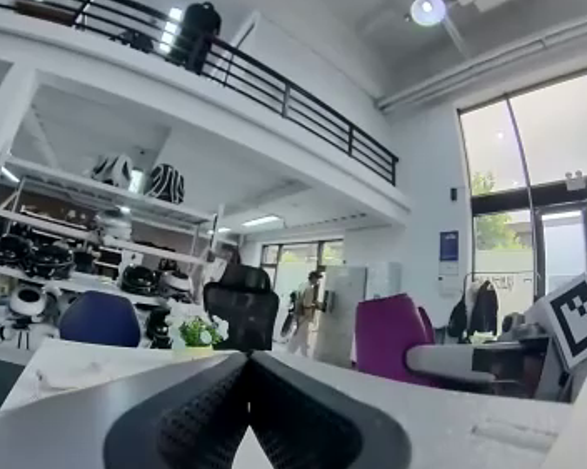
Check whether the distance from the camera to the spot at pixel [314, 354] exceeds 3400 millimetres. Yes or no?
yes
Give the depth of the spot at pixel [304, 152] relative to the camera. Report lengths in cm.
Approximately 281.6 centimetres.
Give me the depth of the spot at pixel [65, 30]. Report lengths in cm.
The depth is 120.0 centimetres.
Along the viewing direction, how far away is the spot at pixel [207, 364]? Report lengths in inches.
Close to 3.6 inches.
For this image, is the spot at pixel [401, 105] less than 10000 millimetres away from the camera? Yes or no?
yes
